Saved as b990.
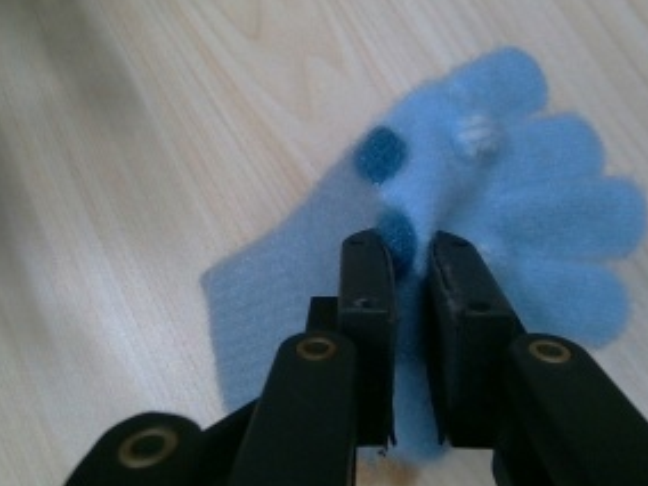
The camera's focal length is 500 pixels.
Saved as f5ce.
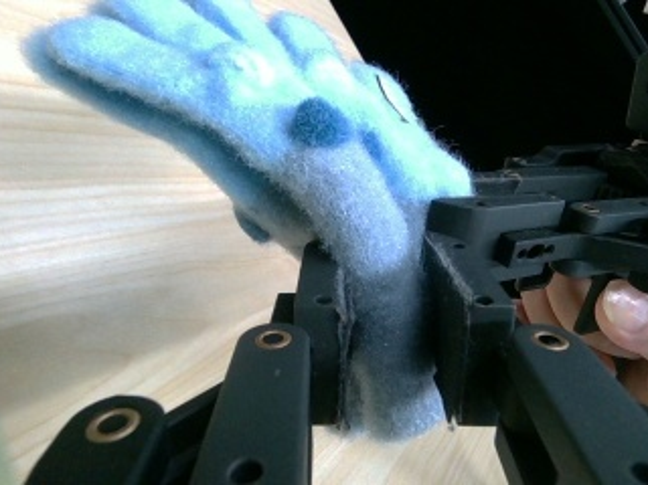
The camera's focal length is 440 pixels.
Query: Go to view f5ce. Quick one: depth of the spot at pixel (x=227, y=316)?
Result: 23.3 cm
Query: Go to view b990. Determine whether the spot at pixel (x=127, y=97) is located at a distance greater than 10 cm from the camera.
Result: yes
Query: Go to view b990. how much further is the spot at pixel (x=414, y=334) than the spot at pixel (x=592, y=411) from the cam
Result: 3.9 cm
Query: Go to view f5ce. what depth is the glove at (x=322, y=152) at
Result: 9.2 cm
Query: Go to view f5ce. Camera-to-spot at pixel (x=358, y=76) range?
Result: 12.3 cm
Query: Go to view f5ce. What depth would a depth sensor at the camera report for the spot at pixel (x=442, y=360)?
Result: 8.4 cm
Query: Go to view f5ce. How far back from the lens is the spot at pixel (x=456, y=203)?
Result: 9.7 cm
